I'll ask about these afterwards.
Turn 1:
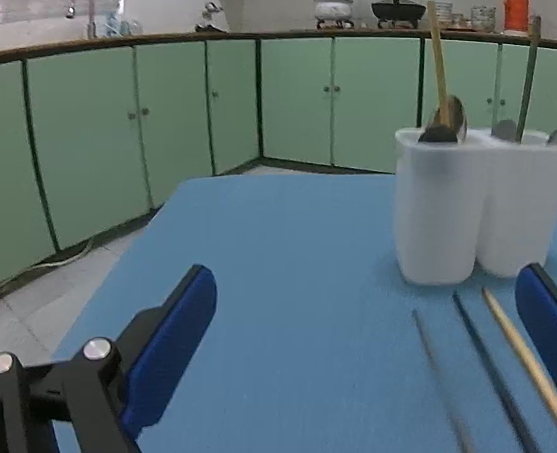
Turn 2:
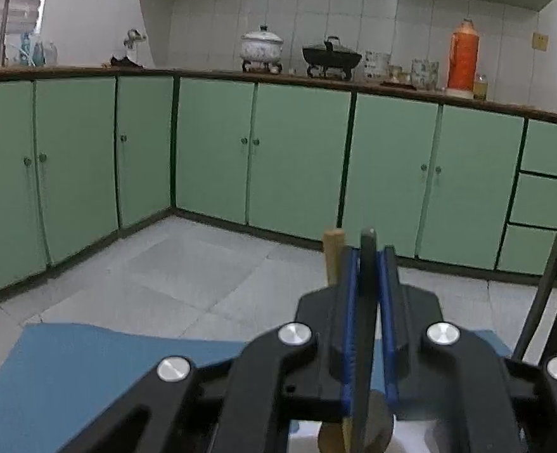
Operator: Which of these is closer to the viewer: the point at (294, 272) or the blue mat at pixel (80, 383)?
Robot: The blue mat at pixel (80, 383).
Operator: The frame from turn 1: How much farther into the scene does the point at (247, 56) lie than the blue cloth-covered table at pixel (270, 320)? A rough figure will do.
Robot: 6 ft.
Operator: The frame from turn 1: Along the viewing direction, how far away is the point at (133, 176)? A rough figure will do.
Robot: 5 ft.
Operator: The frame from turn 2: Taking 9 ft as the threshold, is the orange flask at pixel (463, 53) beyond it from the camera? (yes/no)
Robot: No.
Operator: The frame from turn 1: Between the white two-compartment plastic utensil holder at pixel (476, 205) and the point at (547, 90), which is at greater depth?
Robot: The point at (547, 90).
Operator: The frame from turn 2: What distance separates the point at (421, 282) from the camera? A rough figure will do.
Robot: 5 ft.
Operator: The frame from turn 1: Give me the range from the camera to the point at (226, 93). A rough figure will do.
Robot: 6 ft.
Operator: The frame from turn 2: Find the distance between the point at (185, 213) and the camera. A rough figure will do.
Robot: 7 ft.
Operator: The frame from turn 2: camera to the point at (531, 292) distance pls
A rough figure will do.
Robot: 5 ft.
